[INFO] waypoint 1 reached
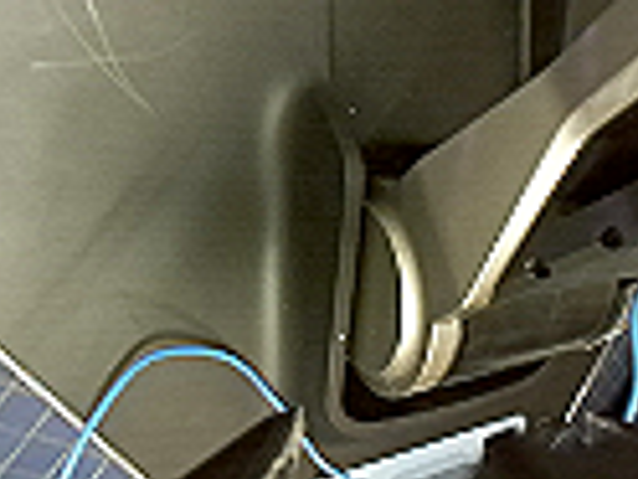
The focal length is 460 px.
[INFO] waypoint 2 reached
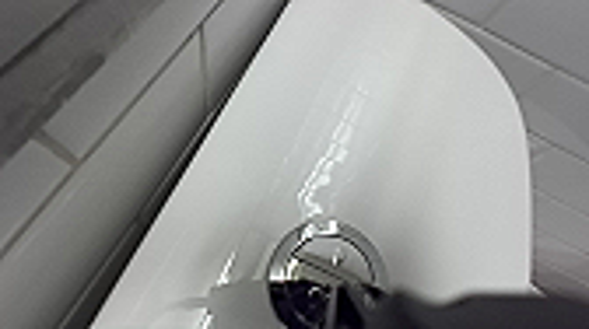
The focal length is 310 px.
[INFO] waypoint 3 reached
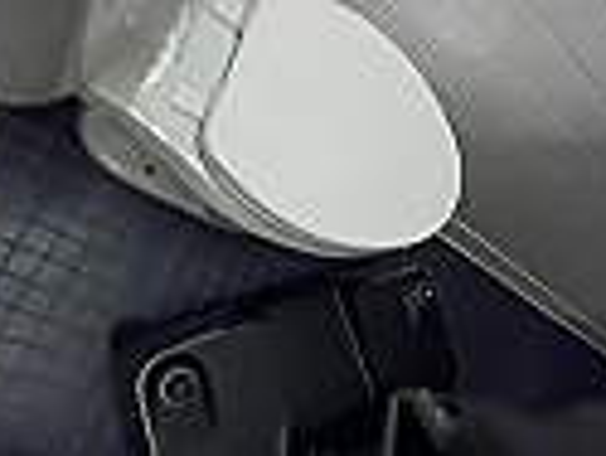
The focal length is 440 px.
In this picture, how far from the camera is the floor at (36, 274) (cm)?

83.3

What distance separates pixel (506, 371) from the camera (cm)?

138.4

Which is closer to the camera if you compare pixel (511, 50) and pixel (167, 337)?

pixel (511, 50)

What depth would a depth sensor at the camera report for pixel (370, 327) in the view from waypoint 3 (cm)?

86.9

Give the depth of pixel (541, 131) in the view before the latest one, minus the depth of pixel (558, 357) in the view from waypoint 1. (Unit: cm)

-5.8

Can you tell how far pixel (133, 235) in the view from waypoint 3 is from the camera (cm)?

92.3

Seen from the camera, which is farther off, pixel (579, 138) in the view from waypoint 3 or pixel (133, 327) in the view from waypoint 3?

pixel (133, 327) in the view from waypoint 3

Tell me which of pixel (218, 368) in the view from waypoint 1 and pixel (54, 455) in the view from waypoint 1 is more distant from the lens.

pixel (54, 455) in the view from waypoint 1

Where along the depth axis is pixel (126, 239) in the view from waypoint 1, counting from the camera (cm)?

24.1

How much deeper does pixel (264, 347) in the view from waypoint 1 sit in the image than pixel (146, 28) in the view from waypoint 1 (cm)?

5.4

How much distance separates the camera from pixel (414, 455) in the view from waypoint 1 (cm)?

35.6

